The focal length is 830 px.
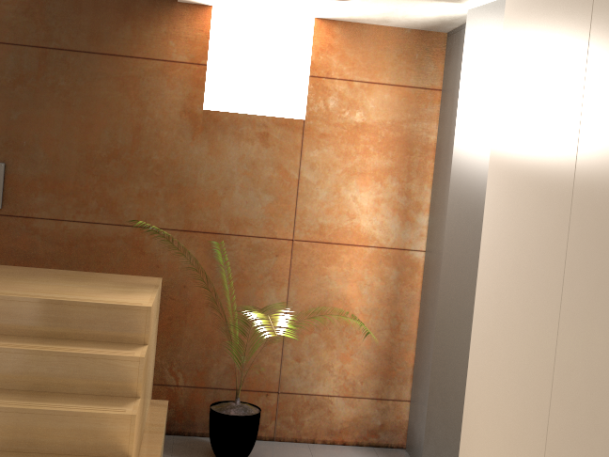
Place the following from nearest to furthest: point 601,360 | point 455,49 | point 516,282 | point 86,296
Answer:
point 601,360 → point 516,282 → point 86,296 → point 455,49

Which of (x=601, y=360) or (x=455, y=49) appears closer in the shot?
(x=601, y=360)

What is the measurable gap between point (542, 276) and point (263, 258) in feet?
7.80

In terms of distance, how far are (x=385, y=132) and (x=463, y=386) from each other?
169cm

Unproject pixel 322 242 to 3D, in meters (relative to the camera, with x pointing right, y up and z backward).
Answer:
(0.11, -0.08, -4.97)

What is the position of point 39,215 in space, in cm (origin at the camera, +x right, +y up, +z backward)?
(-152, 7, -476)

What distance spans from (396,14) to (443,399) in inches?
81.3

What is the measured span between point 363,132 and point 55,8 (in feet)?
6.25

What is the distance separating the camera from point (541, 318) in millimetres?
2773

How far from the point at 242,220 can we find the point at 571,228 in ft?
8.49

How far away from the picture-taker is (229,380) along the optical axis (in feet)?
16.3

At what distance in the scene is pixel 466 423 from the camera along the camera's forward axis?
11.2ft

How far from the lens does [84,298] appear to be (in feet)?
12.9

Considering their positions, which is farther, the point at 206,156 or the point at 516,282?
the point at 206,156

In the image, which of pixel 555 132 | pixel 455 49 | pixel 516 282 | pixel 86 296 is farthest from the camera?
pixel 455 49

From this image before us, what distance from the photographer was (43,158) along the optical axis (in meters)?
4.73

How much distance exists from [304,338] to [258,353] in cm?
42

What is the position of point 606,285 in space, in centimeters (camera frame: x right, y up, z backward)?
(85, -16, -236)

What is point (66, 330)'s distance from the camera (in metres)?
3.84

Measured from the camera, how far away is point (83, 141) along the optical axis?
187 inches

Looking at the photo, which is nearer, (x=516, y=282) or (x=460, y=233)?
(x=516, y=282)

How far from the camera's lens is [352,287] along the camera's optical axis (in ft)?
16.4

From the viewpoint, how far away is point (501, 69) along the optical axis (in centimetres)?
334
